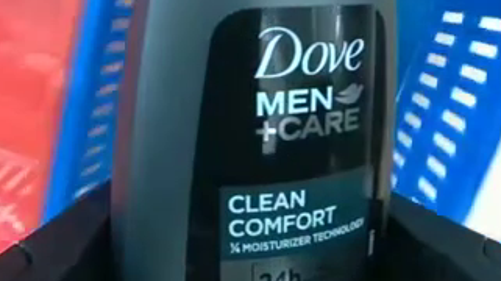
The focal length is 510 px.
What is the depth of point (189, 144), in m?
0.07
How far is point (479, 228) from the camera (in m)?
0.19
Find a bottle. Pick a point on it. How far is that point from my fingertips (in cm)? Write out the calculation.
Where the fingertips would meet: at (245, 206), depth ~ 10.9 cm
Bottle: at (256, 122), depth ~ 6.6 cm
Forward = object depth - fingertip depth = 6.6 - 10.9 = -4.3 cm
Right of the fingertips ~ -0.3 cm
Down from the fingertips ~ -1.8 cm
Total distance = sqrt(forward**2 + right**2 + down**2) = sqrt((-4.3)**2 + (-0.3)**2 + (-1.8)**2) = 4.7 cm
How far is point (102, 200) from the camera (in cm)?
9.3
